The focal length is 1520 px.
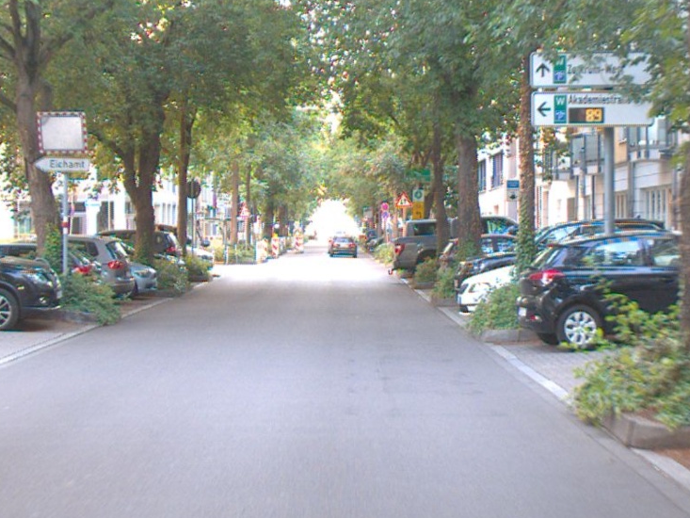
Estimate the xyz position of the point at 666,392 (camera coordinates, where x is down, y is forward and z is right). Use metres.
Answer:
(0.99, 11.76, 2.50)

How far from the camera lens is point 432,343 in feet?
72.2

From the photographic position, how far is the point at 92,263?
3127cm

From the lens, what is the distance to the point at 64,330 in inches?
1013

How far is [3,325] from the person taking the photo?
25.7 m

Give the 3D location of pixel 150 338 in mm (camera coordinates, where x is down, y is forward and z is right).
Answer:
(1160, 23242, -2970)

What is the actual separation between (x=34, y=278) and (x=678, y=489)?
18016mm

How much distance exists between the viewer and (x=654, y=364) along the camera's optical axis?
11.9 metres

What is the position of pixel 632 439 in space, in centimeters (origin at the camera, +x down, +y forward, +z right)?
(130, 1149, 217)

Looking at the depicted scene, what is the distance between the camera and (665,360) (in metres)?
12.2

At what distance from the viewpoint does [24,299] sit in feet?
84.4

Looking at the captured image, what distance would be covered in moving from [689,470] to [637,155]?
31470 millimetres

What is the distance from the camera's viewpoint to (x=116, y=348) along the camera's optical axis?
2148 cm

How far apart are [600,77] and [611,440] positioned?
38.7ft

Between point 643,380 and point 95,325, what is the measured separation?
16355mm

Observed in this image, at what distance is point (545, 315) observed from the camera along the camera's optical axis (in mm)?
20410

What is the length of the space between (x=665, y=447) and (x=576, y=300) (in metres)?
9.59
